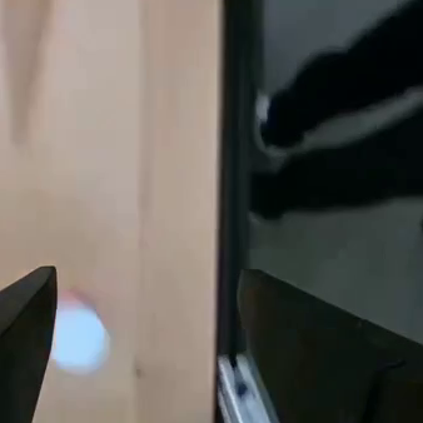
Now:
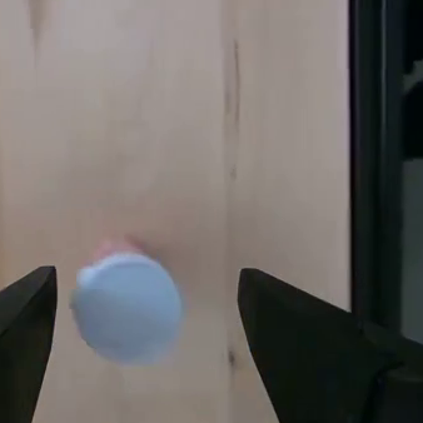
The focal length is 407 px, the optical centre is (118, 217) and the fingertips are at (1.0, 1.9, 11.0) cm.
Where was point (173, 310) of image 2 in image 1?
[102, 337]
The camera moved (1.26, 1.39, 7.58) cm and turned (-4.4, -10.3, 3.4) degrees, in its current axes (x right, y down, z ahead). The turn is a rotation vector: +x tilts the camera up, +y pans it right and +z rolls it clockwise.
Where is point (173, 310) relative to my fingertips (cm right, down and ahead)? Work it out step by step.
Same point in image 1: (102, 337)
Lens distortion: small
Corrected for the turn = (102, 337) rotated by (4.4, 10.3, -3.4) degrees = (181, 303)
Shift in x = 181 − 173 = 8 px, too small to triangulate
Estimated depth ≈ 10.0 cm
Right of the camera = (x − centre x) × depth / focal length = (173 − 118) × 10.0 / 407 = 1.4 cm
Down from the camera = (y − centre y) × depth / focal length = (310 − 217) × 10.0 / 407 = 2.3 cm
Offset = (right, down, depth) − fingertips = (1.4, 2.3, 10.0) − (1.0, 1.9, 11.0) = (0.4, 0.4, -1.0) cm
Between the fingers? yes
